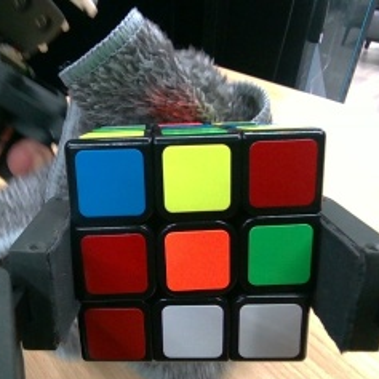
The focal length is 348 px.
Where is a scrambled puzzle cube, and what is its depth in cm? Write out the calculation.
Pixel: (194, 248)
Edges: (72, 242), (317, 242)
Span in pixels = 317 - 72 = 245 px
Real span ≈ 5.8 cm
Depth = focal length × real span / span in pixels = 348 × 5.8 / 245 = 8.2 cm
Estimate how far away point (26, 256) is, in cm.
6.9
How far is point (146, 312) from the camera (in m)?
0.086
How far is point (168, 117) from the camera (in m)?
0.127
